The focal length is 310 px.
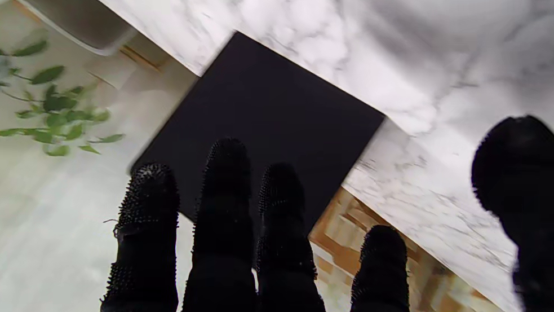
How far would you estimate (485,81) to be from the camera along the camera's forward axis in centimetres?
13.9

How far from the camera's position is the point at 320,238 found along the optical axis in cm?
73.0

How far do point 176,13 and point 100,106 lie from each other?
12.86 inches

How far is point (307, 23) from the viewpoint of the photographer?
0.185 meters

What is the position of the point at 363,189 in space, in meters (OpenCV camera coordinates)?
(0.138, 0.054, 0.493)

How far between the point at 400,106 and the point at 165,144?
174 millimetres

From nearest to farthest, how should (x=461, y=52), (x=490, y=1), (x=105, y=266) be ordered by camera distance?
(x=490, y=1)
(x=461, y=52)
(x=105, y=266)

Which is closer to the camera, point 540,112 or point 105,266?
point 540,112

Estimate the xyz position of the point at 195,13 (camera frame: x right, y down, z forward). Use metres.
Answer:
(-0.073, -0.128, 0.274)

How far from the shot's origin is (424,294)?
3.098 feet

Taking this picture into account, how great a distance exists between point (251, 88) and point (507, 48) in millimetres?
166

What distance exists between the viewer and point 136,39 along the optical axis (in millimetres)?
584

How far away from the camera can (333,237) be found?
2.459 feet

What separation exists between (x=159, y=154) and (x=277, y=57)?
120 millimetres

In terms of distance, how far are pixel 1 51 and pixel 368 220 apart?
819 mm

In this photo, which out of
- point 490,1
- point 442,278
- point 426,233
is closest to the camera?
point 490,1

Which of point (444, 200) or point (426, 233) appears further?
point (426, 233)

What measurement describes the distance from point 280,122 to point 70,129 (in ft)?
1.503

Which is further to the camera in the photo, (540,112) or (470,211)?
(470,211)

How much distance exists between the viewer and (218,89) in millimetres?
243

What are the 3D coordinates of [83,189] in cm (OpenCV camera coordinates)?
(-32.7, 5.6, 52.3)

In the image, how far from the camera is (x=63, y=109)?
20.64 inches

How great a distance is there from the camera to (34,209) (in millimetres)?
495
